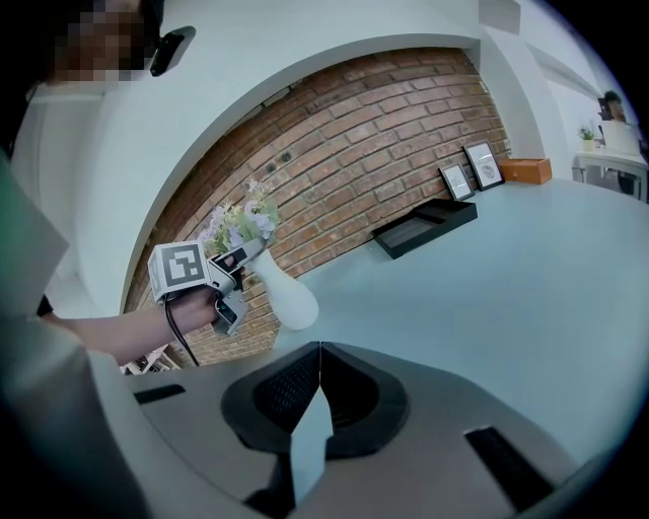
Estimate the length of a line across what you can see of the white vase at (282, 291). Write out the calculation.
Actual size ≈ 7.7 cm
Endpoints: (270, 300), (297, 281)
Apparent size = √((297 - 270)² + (300 - 281)²) = 33 px
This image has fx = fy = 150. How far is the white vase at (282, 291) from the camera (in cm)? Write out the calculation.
Distance = focal length · actual size / apparent size = 150 · 7.7 / 33 = 35.0 cm
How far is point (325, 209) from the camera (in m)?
0.57
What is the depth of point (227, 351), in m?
1.02
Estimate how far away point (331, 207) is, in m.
0.57
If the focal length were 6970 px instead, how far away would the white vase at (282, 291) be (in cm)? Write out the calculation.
Distance = focal length · actual size / apparent size = 6970 · 7.7 / 33 = 1626.3 cm
